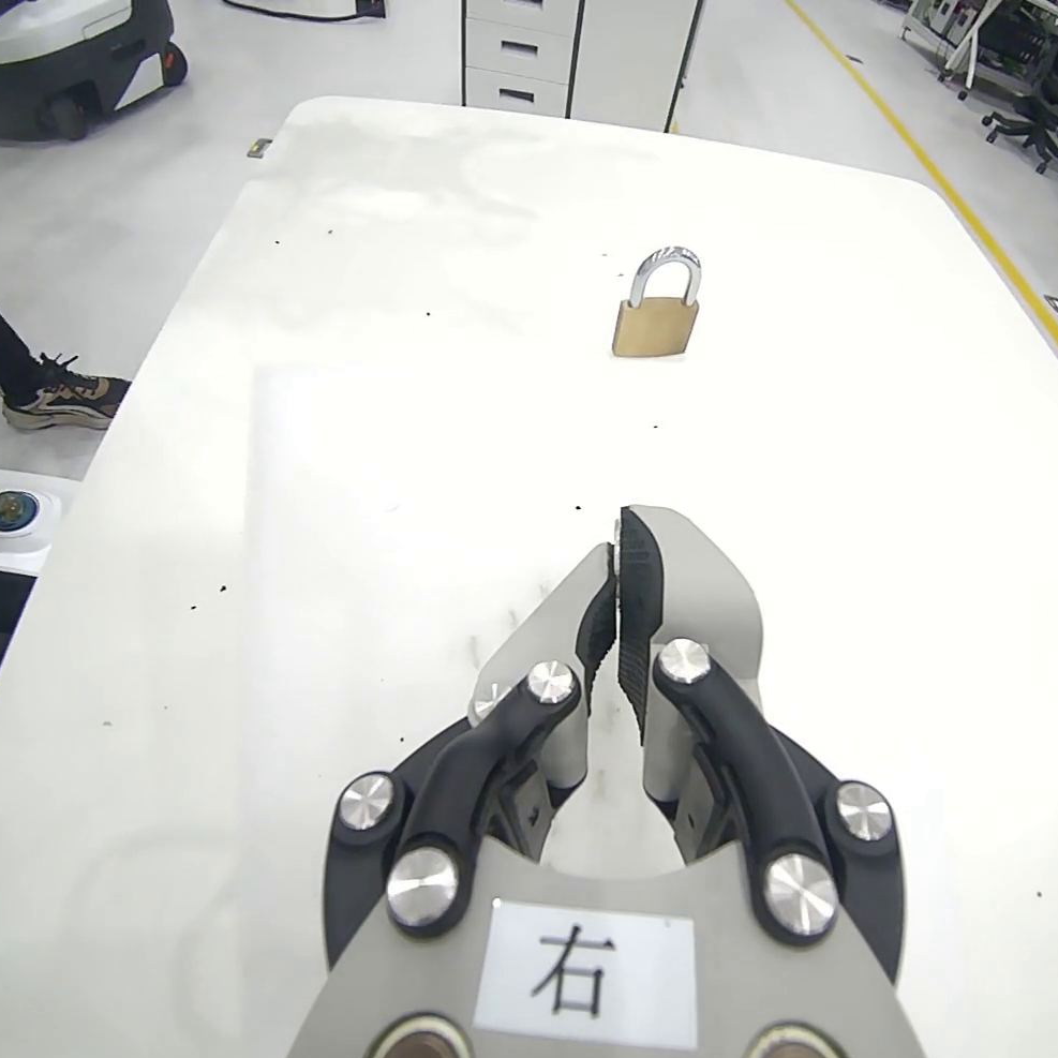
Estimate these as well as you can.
### The small padlock or the white label: which is more compact in the real world?
the white label

### Destination is the white label. Moving the silver shackle there: closer to the camera or farther from the camera?
closer

### Seen from the camera, does the white label appear closer or farther than the small padlock?
closer

### Within the camera frame, is the silver shackle situated up or down from the white label?
up

### The small padlock is the goal: which vertical direction on screen gets the white label there?
up

